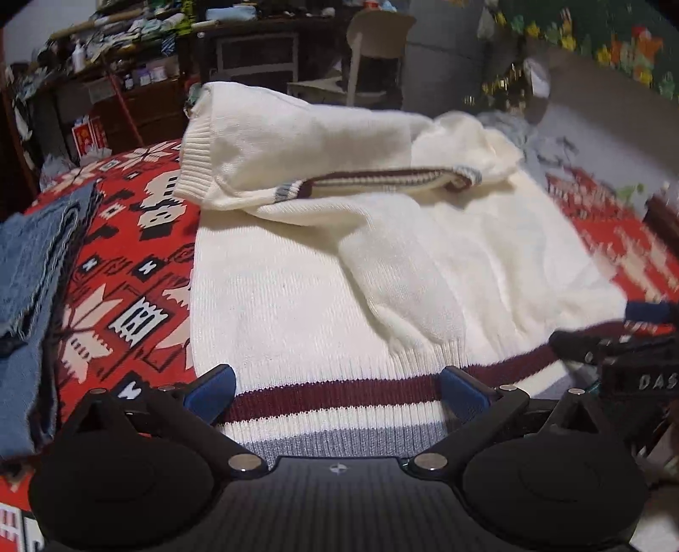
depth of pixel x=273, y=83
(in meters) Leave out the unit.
1.461
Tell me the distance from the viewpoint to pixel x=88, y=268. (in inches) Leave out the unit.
8.1
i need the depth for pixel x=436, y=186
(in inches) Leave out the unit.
10.5
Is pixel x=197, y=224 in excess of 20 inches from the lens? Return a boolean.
False
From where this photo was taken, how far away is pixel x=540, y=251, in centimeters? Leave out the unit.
21.7
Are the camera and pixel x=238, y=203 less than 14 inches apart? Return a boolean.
True
